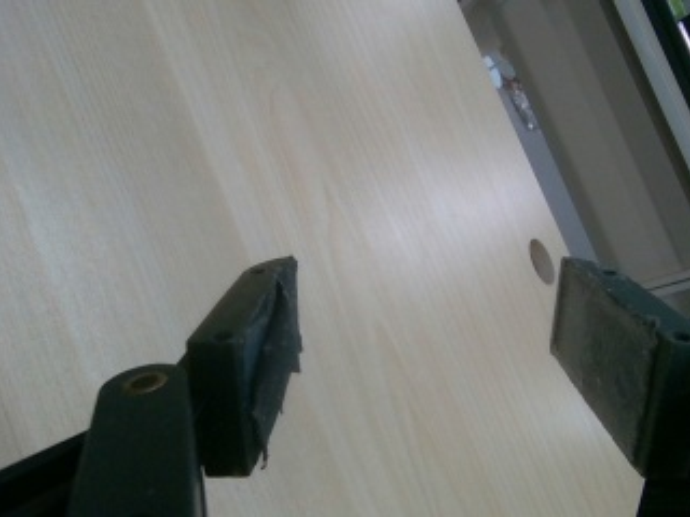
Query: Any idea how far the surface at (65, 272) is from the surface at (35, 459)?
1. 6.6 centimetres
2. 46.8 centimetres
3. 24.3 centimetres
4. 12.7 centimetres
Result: 4.
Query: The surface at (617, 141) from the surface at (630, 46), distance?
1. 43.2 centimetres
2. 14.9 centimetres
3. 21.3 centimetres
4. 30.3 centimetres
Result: 4.
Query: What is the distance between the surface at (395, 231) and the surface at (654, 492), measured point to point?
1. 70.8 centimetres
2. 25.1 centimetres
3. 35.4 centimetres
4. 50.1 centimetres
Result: 2.
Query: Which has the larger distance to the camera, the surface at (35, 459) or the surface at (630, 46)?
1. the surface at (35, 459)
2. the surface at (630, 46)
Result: 2.
